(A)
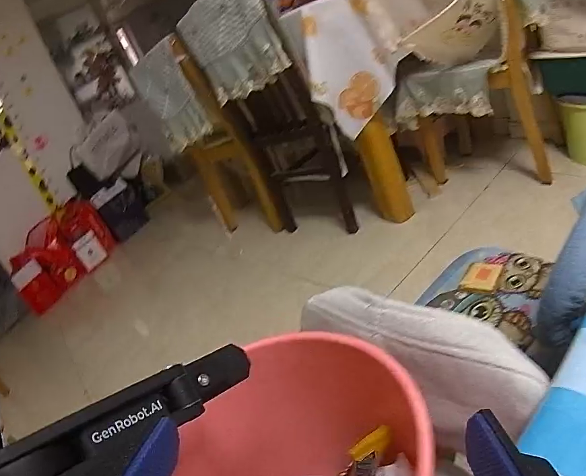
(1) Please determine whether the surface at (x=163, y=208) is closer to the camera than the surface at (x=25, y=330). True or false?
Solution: False
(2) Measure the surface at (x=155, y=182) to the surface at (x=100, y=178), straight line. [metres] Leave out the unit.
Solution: 0.54
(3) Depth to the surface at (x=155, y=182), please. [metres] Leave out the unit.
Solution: 3.30
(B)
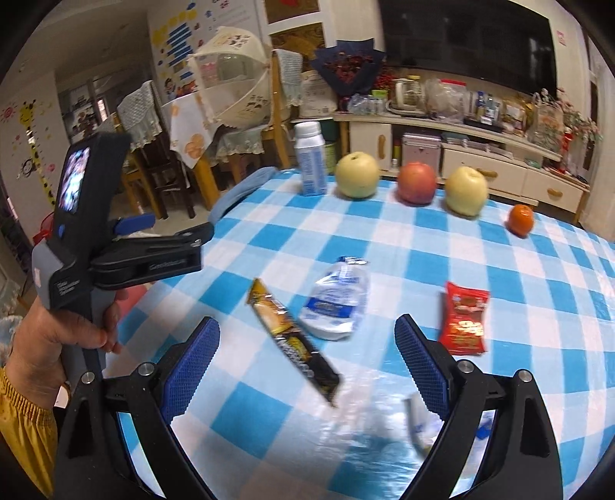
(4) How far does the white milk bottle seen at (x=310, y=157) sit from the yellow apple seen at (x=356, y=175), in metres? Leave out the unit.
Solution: 0.08
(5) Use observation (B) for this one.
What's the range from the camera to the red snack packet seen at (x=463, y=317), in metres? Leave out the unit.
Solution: 0.18
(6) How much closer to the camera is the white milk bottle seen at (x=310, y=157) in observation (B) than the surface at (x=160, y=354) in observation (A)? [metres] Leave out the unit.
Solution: 0.96
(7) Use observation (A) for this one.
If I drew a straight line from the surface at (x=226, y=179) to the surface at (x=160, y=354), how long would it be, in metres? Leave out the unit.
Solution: 0.98
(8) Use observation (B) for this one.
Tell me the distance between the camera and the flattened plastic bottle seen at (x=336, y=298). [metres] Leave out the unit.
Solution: 0.22
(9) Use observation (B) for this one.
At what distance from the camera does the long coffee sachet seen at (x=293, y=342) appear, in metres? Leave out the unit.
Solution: 0.20
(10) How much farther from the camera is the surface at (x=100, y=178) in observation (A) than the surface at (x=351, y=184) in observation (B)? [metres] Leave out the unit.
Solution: 2.46
